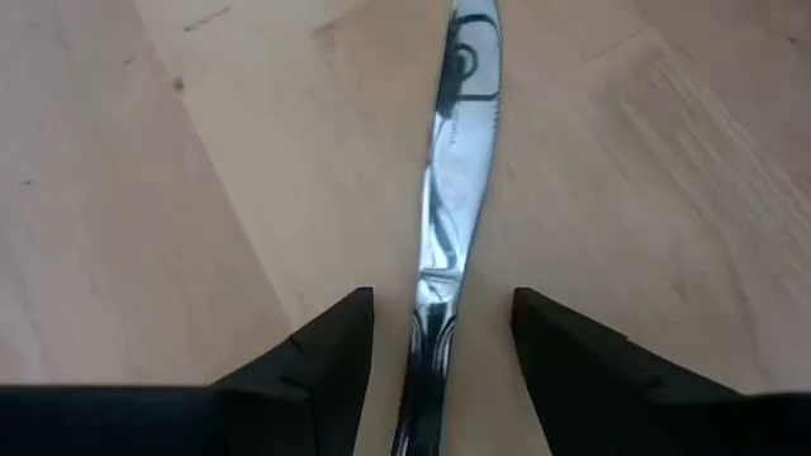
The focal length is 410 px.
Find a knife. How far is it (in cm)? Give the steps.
Position in the image: (469, 96)
Endpoints: (421, 224), (474, 233)
Apparent span = sqrt((474 - 421)**2 + (233 - 224)**2) = 54 px
Physical span ~ 1.5 cm
Distance = focal length * physical span / apparent span = 410 * 1.5 / 54 = 11.4 cm
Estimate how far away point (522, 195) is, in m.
0.117
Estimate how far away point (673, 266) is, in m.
0.110
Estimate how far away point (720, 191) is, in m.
0.114
